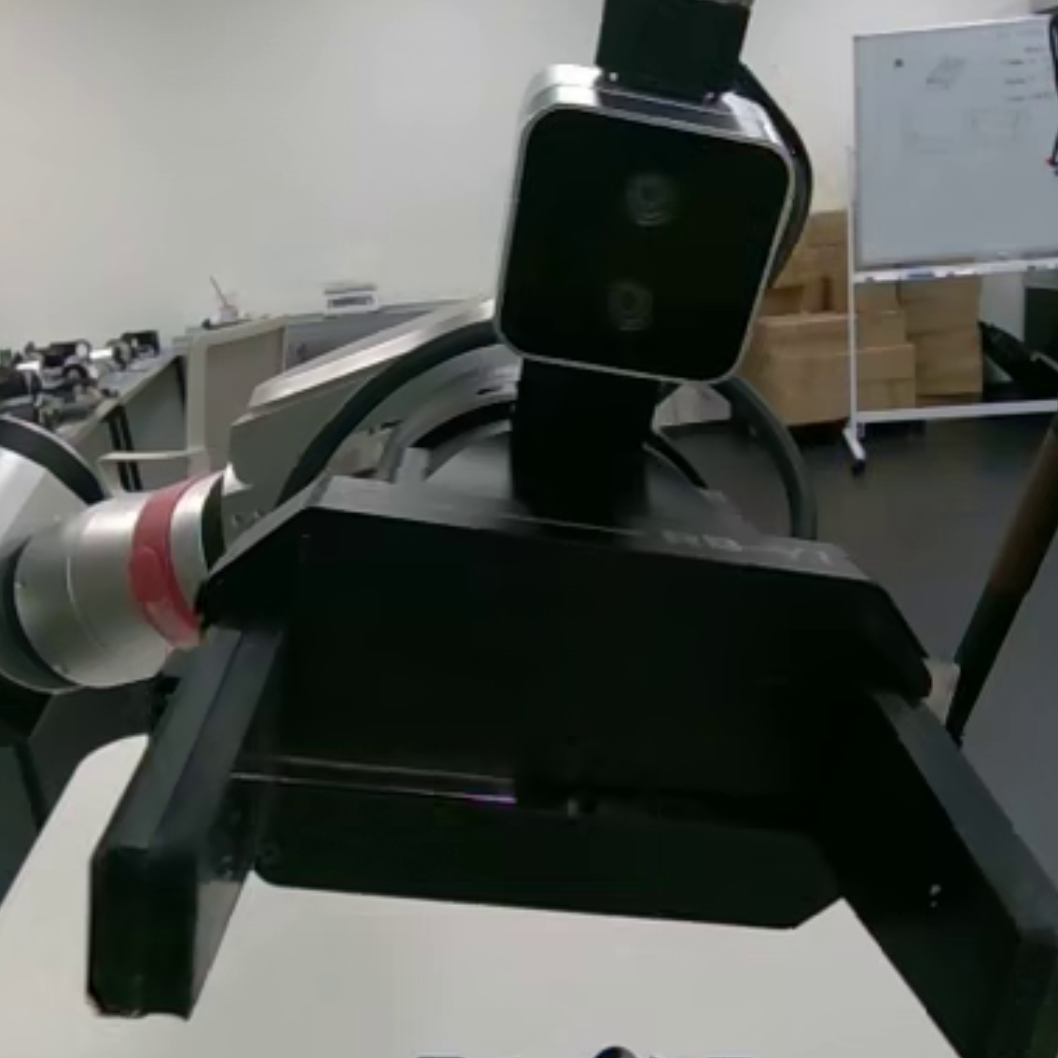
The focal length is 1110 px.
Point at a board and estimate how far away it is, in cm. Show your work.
Pixel: (964, 144)
Edge pixels: (945, 29), (971, 257)
Apparent size = √((971 − 945)² + (257 − 29)²) = 229 px
True size ≈ 87.1 cm
Distance from the camera = focal length × true size ÷ apparent size = 1110 × 87.1 ÷ 229 = 422.2 cm
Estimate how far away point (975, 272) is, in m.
4.54
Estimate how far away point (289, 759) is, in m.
0.17
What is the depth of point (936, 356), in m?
4.98
